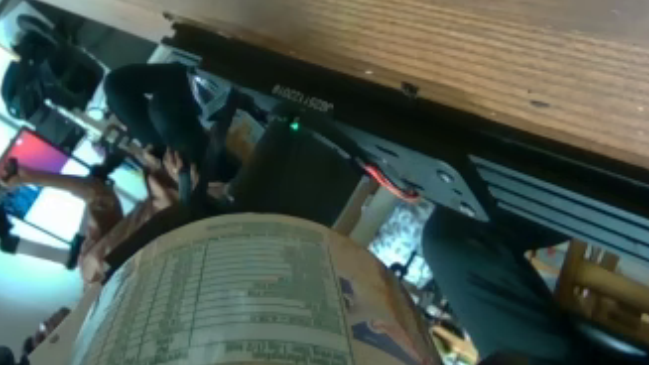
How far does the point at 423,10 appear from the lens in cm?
24.6

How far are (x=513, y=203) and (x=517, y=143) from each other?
0.04m

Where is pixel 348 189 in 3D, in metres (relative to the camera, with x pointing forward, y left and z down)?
(0.388, -0.013, 0.004)

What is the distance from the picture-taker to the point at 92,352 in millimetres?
87

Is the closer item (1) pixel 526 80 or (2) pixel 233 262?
(2) pixel 233 262

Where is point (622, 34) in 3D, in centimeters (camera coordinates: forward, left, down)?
(19.5, -8.7, -4.4)

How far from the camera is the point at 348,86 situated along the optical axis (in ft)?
1.17

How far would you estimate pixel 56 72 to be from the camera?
4.34m

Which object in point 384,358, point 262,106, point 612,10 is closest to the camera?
point 384,358

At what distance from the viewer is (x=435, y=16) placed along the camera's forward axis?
246 millimetres

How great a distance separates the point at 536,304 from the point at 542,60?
39.25 inches

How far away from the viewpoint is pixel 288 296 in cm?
8.7

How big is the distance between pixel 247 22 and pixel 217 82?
0.180ft

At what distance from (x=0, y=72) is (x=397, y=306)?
5.33 meters

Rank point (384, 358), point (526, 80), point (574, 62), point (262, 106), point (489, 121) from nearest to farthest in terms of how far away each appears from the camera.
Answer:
point (384, 358), point (574, 62), point (526, 80), point (489, 121), point (262, 106)

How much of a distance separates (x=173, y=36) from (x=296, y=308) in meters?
0.41

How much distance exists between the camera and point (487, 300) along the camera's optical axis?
1144 millimetres

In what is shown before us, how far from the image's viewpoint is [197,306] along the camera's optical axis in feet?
0.28

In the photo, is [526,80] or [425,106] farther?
[425,106]

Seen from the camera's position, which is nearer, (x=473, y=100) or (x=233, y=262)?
(x=233, y=262)

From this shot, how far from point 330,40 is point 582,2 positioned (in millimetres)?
152

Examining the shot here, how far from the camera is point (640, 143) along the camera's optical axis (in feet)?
0.81

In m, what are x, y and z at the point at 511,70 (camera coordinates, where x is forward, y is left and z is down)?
(0.252, -0.071, -0.043)
